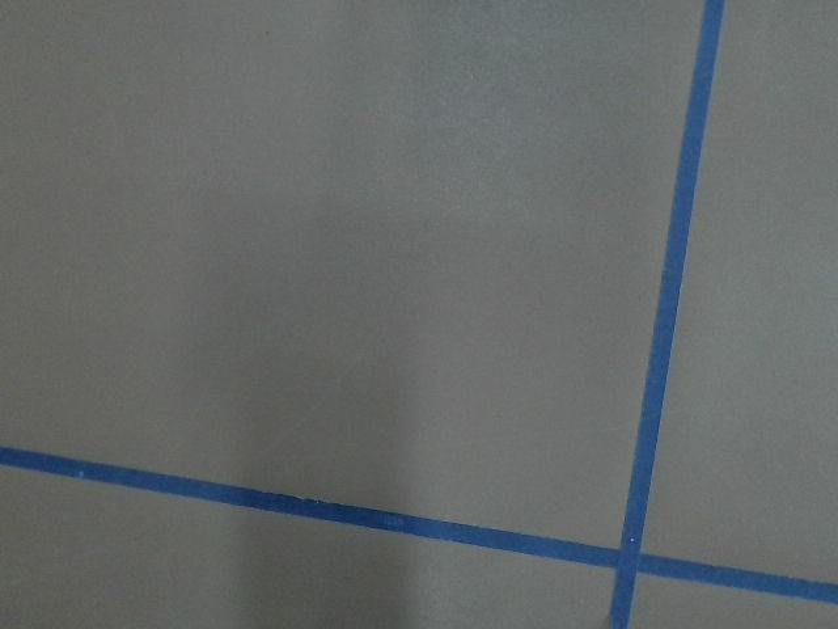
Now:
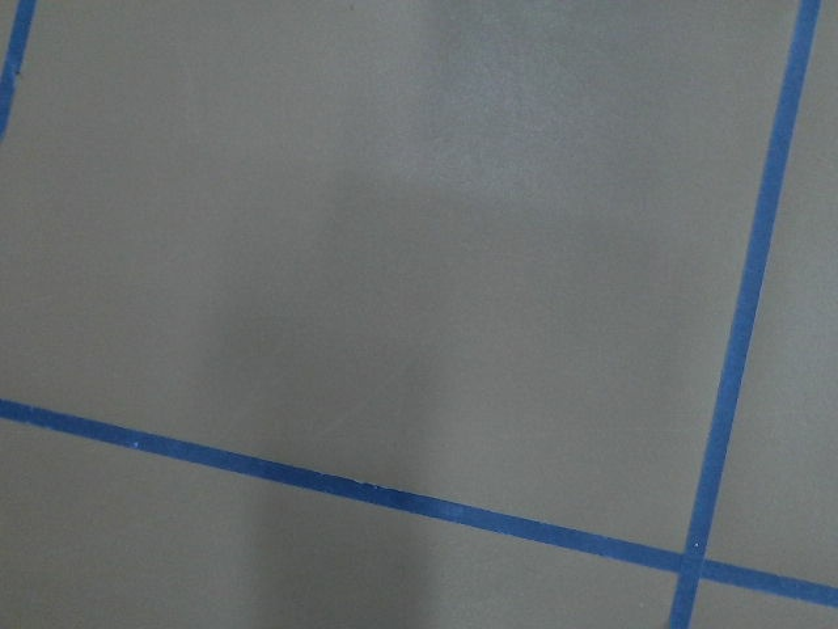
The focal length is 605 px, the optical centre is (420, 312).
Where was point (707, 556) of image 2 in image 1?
[643, 550]
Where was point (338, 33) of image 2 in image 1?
[255, 58]
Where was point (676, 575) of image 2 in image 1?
[614, 571]
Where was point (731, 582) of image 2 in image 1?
[667, 574]
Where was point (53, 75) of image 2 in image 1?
out of view
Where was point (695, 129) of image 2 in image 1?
[609, 134]
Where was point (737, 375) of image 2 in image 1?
[662, 373]
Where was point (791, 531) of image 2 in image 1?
[722, 521]
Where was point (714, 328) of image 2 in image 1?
[637, 328]
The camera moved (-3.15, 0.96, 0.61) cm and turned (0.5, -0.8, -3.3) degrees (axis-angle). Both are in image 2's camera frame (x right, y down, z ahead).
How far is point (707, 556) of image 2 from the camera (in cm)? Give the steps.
Same point in image 1: (643, 550)
Lens distortion: small
Without the rotation = (643, 550) rotated by (-0.5, 0.8, 3.3) degrees = (639, 570)
Shift in x = 639 - 707 = -68 px
Pixels from centre = 639 - 420 = 219 px
Depth = (focal length × move right - pixels from centre × move ahead) / shift = (605 × (-3.15) - 219 × 0.61) / (-68) = (-1905.75 - 133.59) / (-68) = -2039.34 / (-68) = 30.0 cm
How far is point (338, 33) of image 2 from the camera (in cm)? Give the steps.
Same point in image 1: (255, 58)
Lens distortion: small
Without the rotation = (255, 58) rotated by (-0.5, 0.8, 3.3) degrees = (279, 56)
Shift in x = 279 - 338 = -59 px
Pixels from centre = 279 - 420 = -141 px
Depth = (focal length × move right - pixels from centre × move ahead) / shift = (605 × (-3.15) - (-141) × 0.61) / (-59) = (-1905.75 - (-86.01)) / (-59) = -1819.74 / (-59) = 30.8 cm
